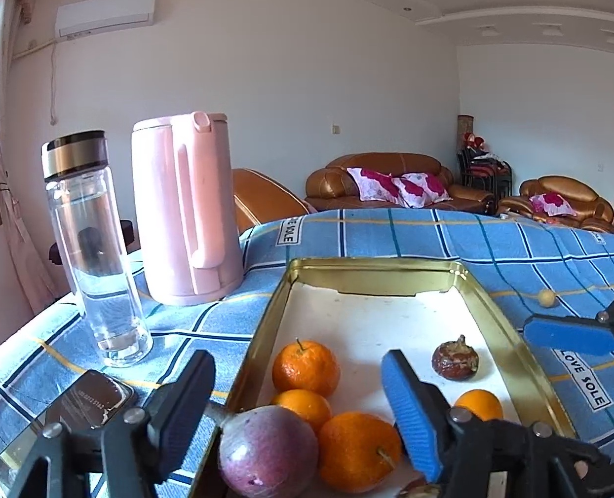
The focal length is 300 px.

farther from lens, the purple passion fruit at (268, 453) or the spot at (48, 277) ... The spot at (48, 277)
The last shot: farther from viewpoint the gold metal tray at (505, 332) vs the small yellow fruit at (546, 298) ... The small yellow fruit
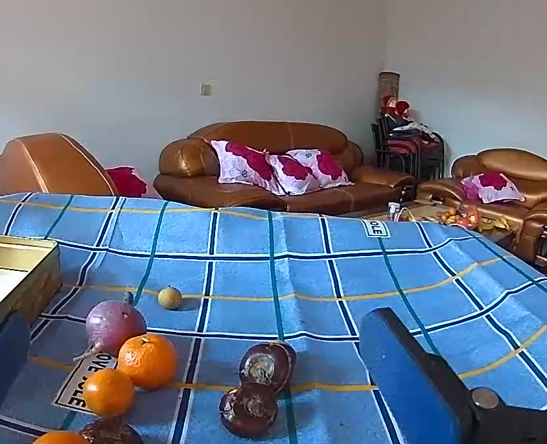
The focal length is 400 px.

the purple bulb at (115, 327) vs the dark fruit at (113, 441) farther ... The purple bulb
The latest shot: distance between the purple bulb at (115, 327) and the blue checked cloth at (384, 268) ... 0.34 meters
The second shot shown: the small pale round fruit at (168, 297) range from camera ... 0.40 meters
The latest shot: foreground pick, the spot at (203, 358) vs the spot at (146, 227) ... The spot at (203, 358)
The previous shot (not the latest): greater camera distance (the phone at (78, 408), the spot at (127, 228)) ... The spot at (127, 228)
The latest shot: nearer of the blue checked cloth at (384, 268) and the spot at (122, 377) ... The spot at (122, 377)
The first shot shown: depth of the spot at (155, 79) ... 1.84 meters
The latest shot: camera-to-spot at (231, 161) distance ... 2.63 meters
